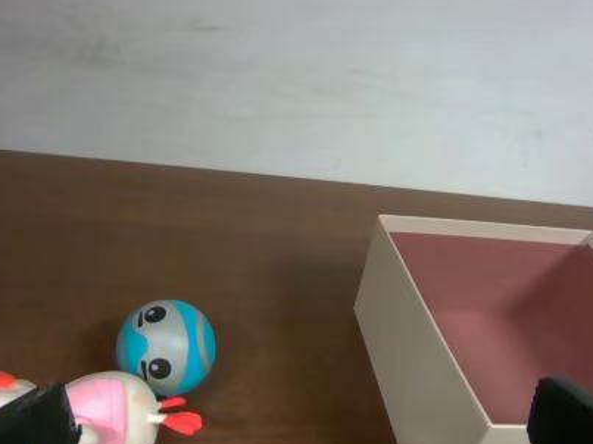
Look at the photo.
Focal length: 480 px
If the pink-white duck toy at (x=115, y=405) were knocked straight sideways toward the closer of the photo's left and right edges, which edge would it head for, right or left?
left
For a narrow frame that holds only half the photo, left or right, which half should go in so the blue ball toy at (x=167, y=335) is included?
left
